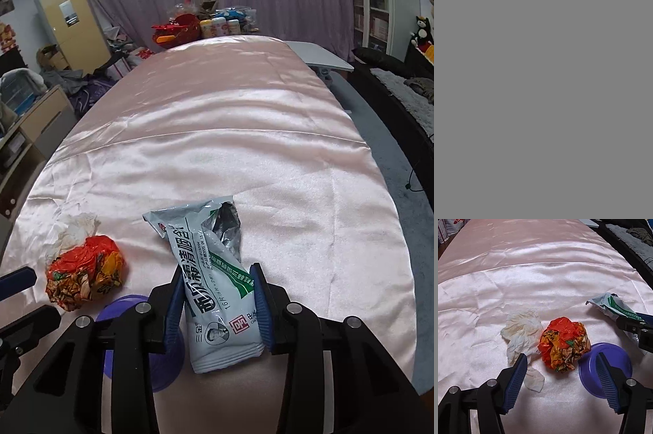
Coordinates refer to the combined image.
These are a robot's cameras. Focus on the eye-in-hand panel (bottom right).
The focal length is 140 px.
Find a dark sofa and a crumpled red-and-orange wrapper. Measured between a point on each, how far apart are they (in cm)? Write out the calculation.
Dark sofa: at (652, 249), depth ≈ 102.9 cm
Crumpled red-and-orange wrapper: at (564, 344), depth ≈ 13.0 cm
Offset across the image ≈ 114.1 cm
Depth offset = 102.9 - 13.0 = 89.9 cm
Distance = √(offset across the image² + depth offset²) = √(114.1² + 89.9²) = 145.3 cm
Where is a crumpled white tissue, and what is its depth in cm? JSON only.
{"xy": [521, 330], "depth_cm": 15.4}
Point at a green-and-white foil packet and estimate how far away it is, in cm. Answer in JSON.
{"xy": [610, 306], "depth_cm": 19.6}
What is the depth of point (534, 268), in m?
0.25
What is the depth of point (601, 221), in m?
1.26
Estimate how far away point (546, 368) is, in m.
0.16
